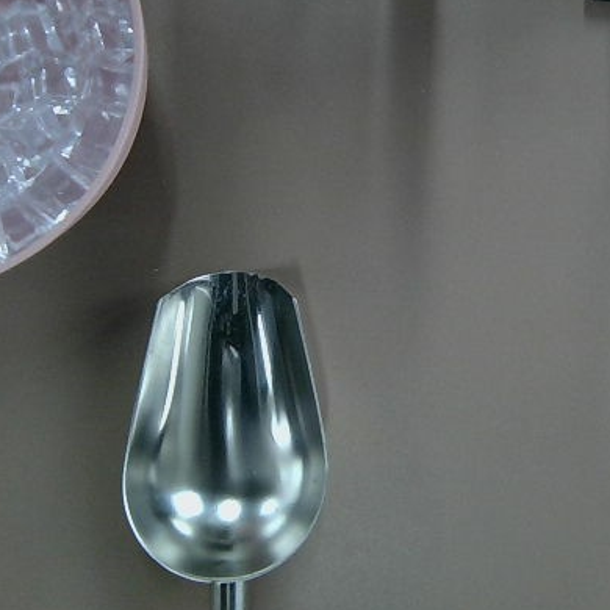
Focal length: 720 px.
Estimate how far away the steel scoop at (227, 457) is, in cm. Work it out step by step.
Actual span ~ 14.7 cm
Edges: (205, 581), (260, 276)
Apparent span = sqrt((260 - 205)**2 + (581 - 276)**2) = 310 px
Depth = focal length * actual span / apparent span = 720 * 14.7 / 310 = 34.1 cm
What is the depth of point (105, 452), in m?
0.380
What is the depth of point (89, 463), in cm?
38.0
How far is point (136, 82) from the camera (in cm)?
28.8
